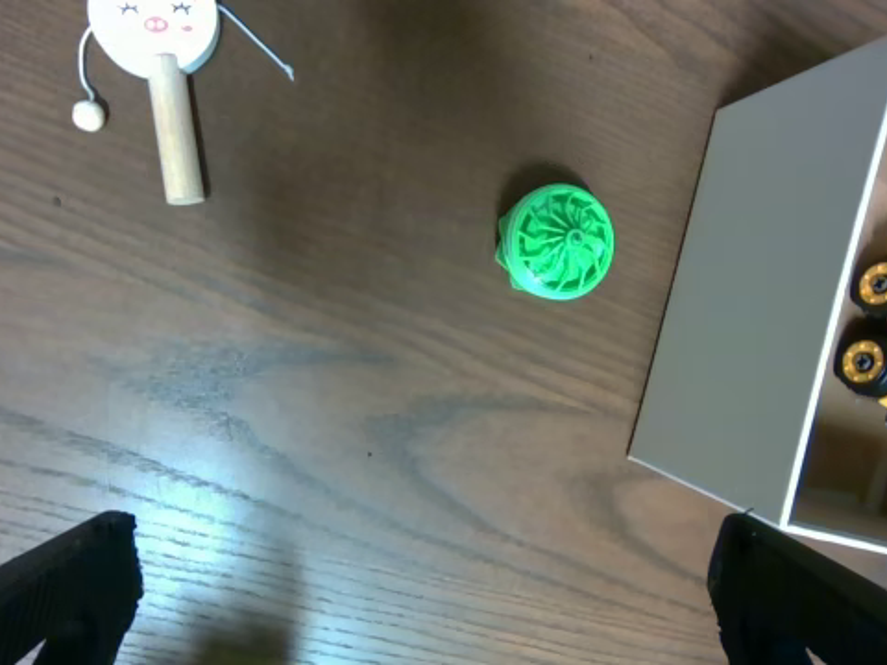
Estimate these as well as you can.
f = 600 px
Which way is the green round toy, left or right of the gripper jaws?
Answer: right
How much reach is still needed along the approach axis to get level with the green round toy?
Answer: ~182 mm
